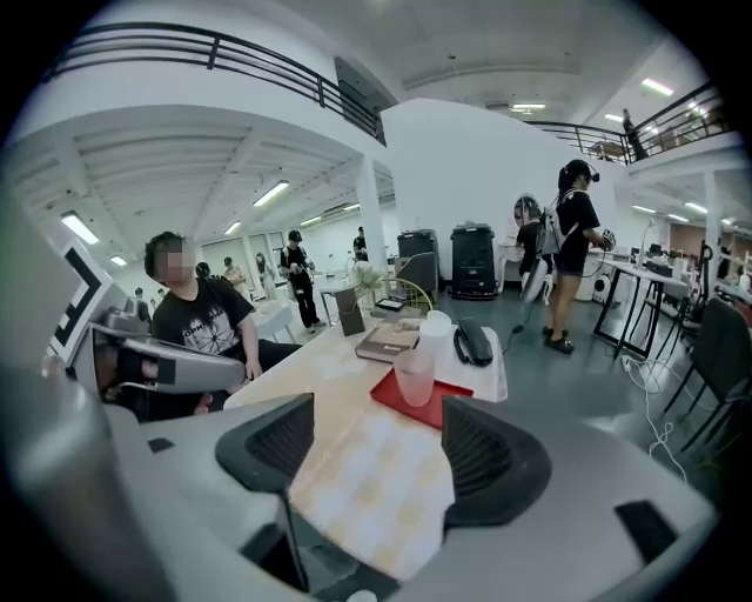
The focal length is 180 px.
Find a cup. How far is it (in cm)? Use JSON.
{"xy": [414, 376], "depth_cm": 29.7}
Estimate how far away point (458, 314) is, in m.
2.094
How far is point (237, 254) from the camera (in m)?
4.221
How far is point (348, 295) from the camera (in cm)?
67.8
